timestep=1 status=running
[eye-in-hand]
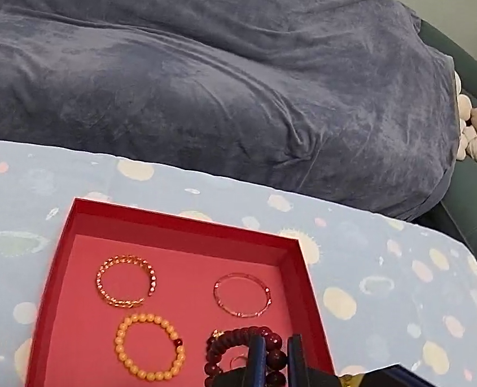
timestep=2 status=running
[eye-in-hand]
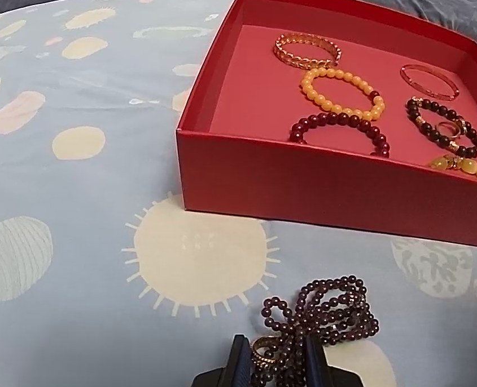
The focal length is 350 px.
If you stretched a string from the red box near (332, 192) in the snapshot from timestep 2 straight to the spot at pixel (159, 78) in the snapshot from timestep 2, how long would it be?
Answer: 16.6 cm
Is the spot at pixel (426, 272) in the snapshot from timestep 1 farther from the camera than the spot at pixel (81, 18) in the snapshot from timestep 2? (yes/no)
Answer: yes
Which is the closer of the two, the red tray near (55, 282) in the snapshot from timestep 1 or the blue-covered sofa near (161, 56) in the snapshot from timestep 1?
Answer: the red tray
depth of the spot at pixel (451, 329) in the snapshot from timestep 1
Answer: 42.0 cm
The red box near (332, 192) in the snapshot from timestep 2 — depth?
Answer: 14.5 cm
